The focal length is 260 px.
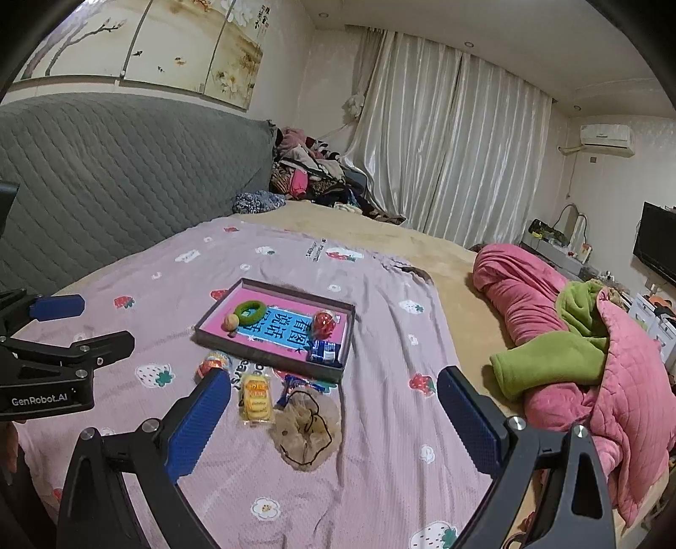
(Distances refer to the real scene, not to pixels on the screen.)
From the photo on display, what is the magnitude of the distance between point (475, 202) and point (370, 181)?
47.48 inches

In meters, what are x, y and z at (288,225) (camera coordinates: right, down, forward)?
(-0.236, -0.349, 1.254)

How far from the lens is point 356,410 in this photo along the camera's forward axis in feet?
1.302

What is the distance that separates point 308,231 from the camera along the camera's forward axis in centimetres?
122.0

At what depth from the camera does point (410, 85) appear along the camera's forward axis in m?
1.979

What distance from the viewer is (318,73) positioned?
210.8 cm

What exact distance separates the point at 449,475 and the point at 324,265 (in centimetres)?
69.2

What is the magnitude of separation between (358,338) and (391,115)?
2.599m

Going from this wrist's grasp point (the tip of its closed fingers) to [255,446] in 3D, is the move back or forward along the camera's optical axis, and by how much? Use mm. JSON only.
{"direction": "forward", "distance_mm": 171}

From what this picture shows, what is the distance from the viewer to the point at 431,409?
41.8 centimetres

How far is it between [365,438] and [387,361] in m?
0.195

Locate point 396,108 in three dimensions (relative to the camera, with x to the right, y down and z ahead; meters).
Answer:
(0.631, -1.947, 2.134)

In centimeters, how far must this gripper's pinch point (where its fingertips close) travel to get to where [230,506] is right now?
26.3

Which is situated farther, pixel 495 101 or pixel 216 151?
pixel 495 101

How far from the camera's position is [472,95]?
6.142 feet

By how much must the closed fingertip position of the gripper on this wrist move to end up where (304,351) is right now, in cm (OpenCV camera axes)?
(-6.2, 7.6, 38.1)

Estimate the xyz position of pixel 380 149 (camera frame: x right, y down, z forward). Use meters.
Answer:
(0.469, -1.524, 2.375)

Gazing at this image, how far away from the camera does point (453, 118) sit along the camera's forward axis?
2.052m

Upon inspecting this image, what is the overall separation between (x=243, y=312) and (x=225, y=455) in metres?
0.352

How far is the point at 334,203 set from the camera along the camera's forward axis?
1981 millimetres

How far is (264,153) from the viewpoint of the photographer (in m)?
1.600

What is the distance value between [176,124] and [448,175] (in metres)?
2.549

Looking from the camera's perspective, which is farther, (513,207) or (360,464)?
(513,207)

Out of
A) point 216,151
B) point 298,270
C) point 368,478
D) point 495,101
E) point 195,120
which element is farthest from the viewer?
point 495,101

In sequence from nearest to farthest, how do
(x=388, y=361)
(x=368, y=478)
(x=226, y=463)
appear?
(x=226, y=463)
(x=368, y=478)
(x=388, y=361)

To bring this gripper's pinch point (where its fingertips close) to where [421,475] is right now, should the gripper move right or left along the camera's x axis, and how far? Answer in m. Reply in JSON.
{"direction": "right", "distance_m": 0.124}

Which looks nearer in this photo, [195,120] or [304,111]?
[195,120]
